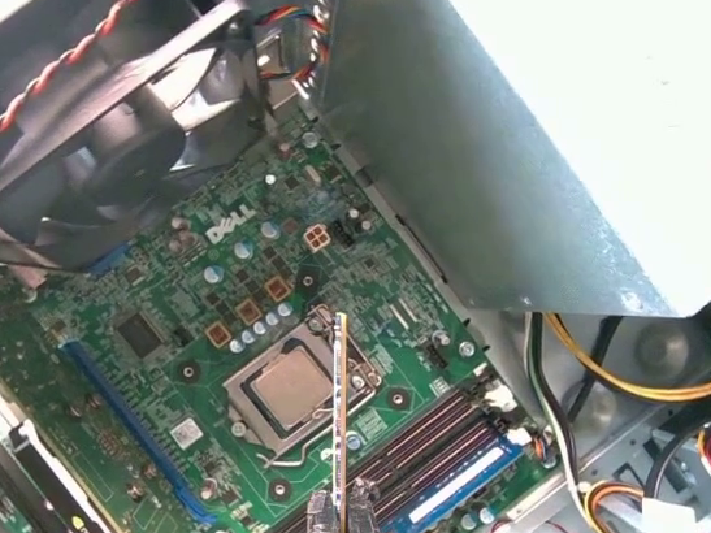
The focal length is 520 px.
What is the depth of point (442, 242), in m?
0.24
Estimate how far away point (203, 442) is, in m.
0.26
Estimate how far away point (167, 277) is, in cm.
25.7
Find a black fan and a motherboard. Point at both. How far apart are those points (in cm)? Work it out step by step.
Black fan: pixel (120, 139), depth ≈ 14.2 cm
Motherboard: pixel (167, 371), depth ≈ 25.7 cm
Offset across the image ≈ 7.9 cm
Depth offset = 25.7 - 14.2 = 11.5 cm
Straight-line distance = √(offset across the image² + depth offset²) = √(7.9² + 11.5²) = 14.0 cm
